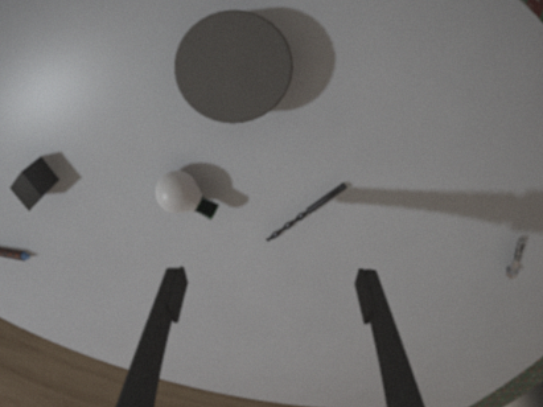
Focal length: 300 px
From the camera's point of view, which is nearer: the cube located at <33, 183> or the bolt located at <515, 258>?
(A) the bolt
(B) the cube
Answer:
(B) the cube
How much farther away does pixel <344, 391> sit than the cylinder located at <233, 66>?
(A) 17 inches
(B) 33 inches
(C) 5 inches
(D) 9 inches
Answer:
(D) 9 inches
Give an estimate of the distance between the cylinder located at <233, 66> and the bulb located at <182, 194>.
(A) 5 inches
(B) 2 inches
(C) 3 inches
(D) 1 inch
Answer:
(C) 3 inches
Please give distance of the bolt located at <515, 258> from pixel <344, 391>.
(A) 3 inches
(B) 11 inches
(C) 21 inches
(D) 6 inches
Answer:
(B) 11 inches
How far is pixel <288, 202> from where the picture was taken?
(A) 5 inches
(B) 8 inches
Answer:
(B) 8 inches
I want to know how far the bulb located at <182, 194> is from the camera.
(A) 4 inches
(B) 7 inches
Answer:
(B) 7 inches
